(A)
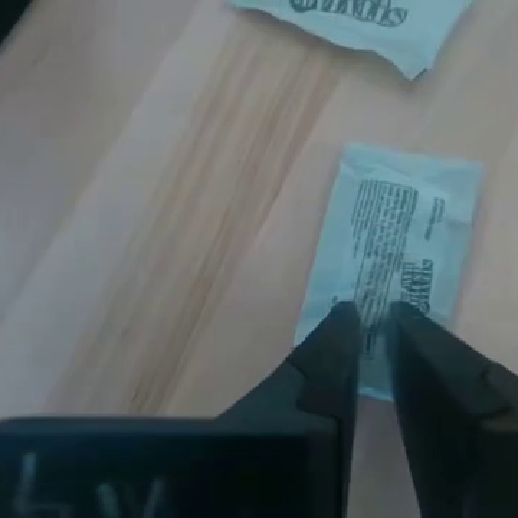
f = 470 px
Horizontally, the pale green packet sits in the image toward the right.
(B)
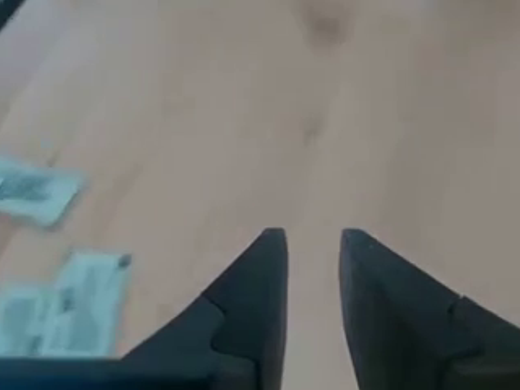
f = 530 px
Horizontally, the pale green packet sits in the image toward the left.
